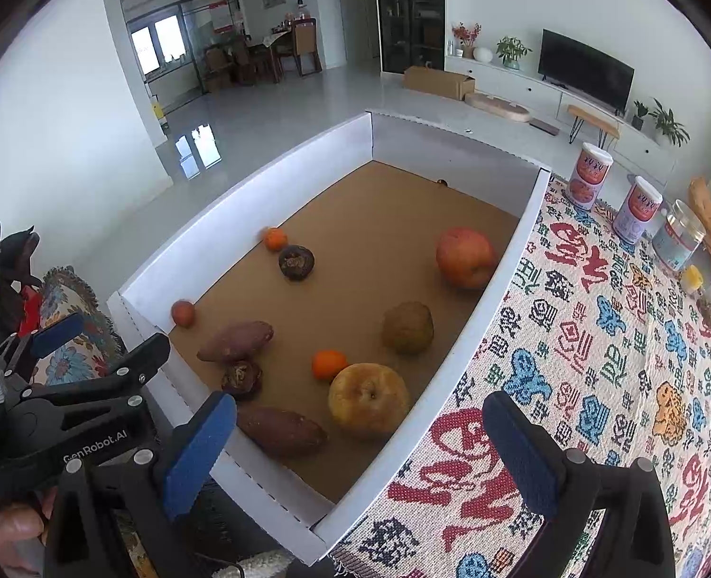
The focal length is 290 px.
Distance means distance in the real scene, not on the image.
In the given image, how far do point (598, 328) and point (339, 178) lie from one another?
17.93 inches

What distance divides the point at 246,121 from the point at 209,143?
42.7 cm

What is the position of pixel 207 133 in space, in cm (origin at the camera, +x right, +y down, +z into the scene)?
(-138.3, -149.4, 222.7)

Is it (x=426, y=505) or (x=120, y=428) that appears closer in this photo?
(x=120, y=428)

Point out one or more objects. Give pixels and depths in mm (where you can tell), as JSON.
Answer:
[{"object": "brown round fruit", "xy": [408, 328], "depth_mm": 259}, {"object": "yellow pear", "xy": [368, 400], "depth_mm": 211}, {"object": "red apple", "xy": [465, 258], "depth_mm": 280}, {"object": "white-walled cardboard box", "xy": [258, 177], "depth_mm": 334}, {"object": "patterned tablecloth", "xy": [614, 362]}, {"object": "glass jar", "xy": [680, 241]}]

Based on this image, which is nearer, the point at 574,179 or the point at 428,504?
the point at 428,504

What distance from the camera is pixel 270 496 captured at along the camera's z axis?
13.3 cm

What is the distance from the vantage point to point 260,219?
0.375m

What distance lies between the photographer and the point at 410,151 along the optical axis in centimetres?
44.4

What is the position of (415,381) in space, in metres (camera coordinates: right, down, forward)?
(0.057, 0.088, 0.266)

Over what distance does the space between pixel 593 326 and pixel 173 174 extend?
2.417 m

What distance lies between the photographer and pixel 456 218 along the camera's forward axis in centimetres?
39.8

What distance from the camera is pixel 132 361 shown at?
113mm

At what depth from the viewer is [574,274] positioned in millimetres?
330

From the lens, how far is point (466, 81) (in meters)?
2.032

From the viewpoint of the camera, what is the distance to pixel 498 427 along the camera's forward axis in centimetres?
8.8

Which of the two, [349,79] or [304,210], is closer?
[304,210]

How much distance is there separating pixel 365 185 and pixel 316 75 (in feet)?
12.662
